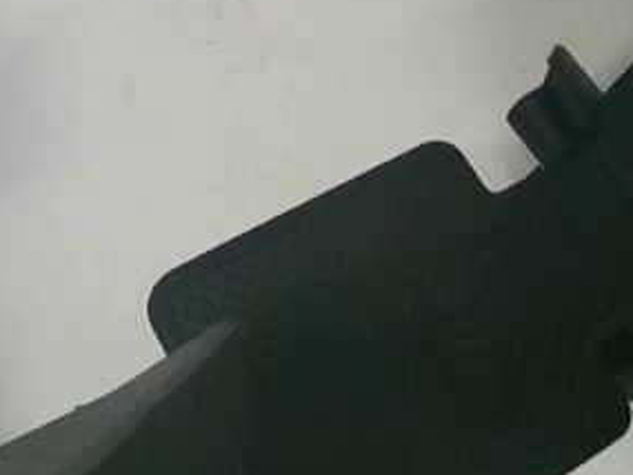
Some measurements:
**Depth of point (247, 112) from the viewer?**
33.4 centimetres, roughly.

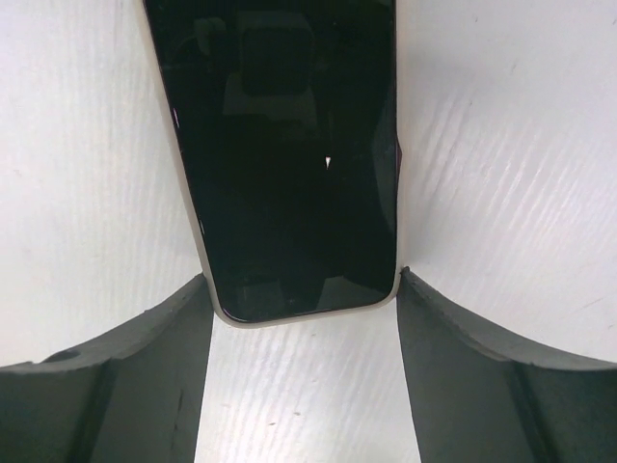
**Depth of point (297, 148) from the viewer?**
11.4 centimetres, roughly.

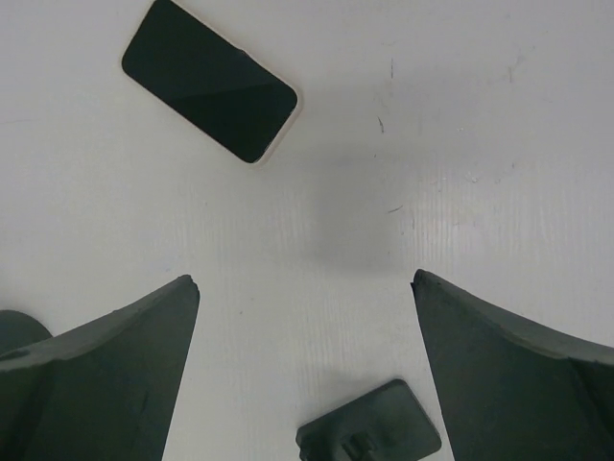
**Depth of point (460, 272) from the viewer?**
30.5 centimetres, roughly.

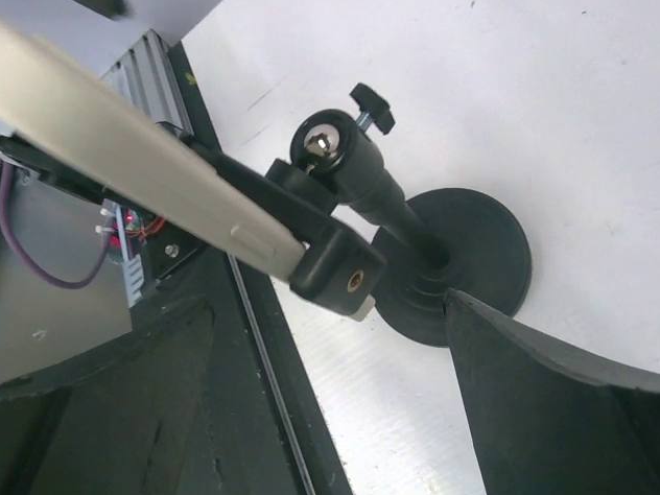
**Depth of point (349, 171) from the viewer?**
14.5 centimetres, roughly.

